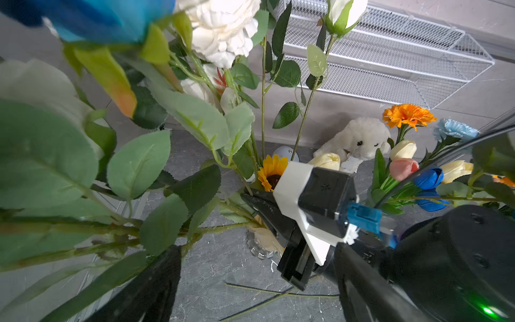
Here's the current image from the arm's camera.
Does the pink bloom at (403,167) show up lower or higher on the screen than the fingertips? The pink bloom at (403,167) is higher in the photo.
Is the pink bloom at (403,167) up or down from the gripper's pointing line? It's down.
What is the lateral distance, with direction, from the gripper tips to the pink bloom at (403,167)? Probably 23.4 centimetres right.
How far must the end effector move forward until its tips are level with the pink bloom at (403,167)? It's 18.6 centimetres.
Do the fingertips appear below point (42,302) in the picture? No.
